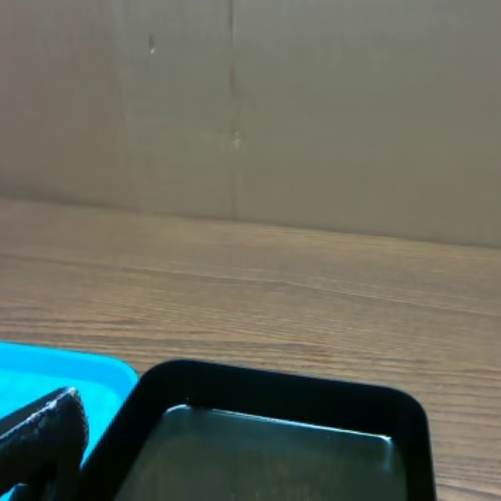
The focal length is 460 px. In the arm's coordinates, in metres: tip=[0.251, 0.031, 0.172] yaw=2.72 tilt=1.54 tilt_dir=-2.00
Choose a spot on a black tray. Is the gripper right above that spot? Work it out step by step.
Black tray: pixel (306, 443)
Where the gripper would land: below the image
Gap right in the image ≈ 0.012 m
Gap up in the image ≈ 0.148 m
Image right, in the arm's axes = (cos(yaw), sin(yaw)) = (cos(2.72), sin(2.72)) = (-0.912, 0.409)
Image up, in the arm's axes = (-sin(yaw), cos(yaw)) = (-0.409, -0.912)
Move = gap right * image right + gap up * image up = 0.012 * (-0.912, 0.409) + 0.148 * (-0.409, -0.912) = (-0.071, -0.130) m
Target = tip + move = (0.251, 0.031) + (-0.071, -0.130) = (0.180, -0.099) m
Distance to move = sqrt((-0.071)^2 + (-0.130)^2) = 0.148 m
Lined up (within 0.02 m)? 0.148 >= 0.02, so no
